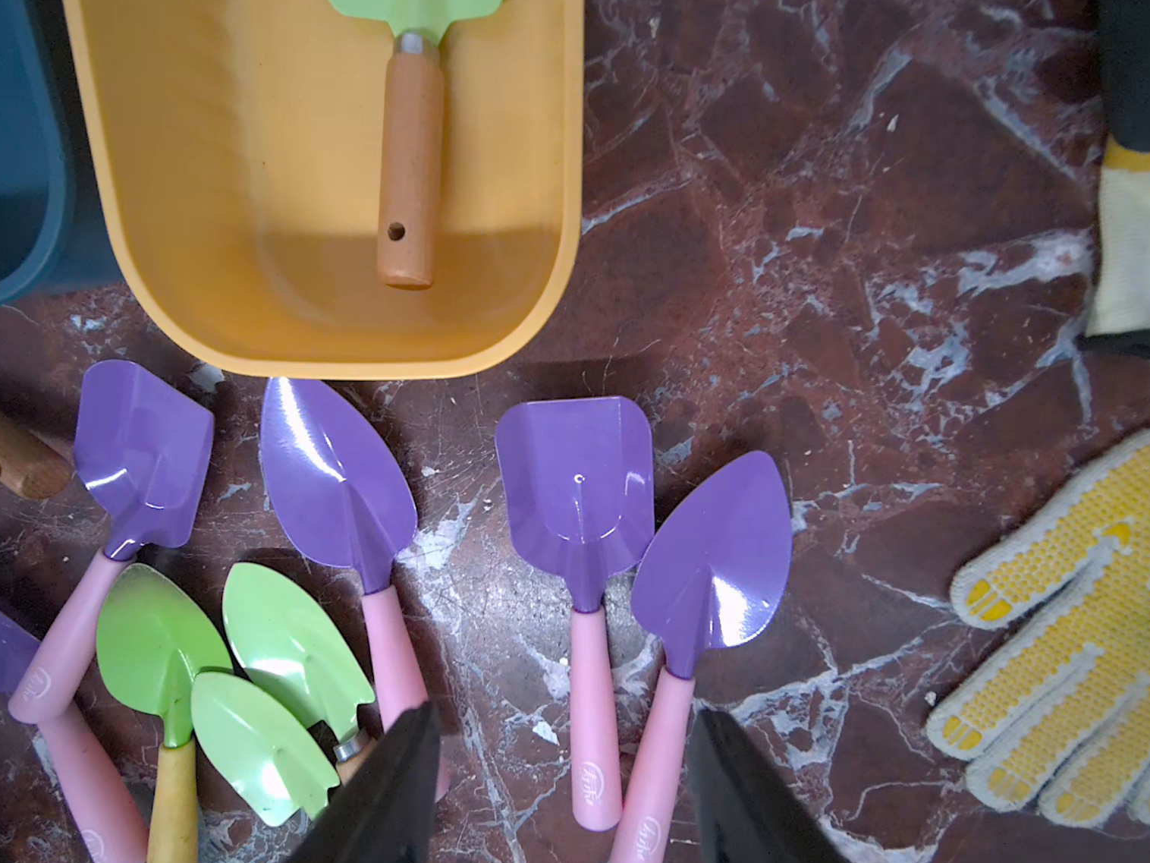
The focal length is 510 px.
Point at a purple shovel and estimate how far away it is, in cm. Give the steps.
Position in the image: (575, 449)
Edges: (569, 400), (620, 813)
Size in the image = sqrt((620 - 569)**2 + (813 - 400)**2) = 416 px
True size ~ 19.7 cm
Depth = focal length * true size / size in the image = 510 * 19.7 / 416 = 24.2 cm
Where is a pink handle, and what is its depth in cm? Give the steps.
Position in the image: (64, 655)
Edges: (27, 723), (118, 562)
Size in the image = sqrt((118 - 27)**2 + (723 - 562)**2) = 185 px
True size ~ 10.0 cm
Depth = focal length * true size / size in the image = 510 * 10.0 / 185 = 27.6 cm
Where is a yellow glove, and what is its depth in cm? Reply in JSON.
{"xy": [1106, 709], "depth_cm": 24.3}
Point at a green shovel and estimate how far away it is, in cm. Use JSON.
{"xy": [161, 642], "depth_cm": 28.5}
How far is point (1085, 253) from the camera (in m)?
0.210
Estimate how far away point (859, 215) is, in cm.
21.5
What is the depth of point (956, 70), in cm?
20.1
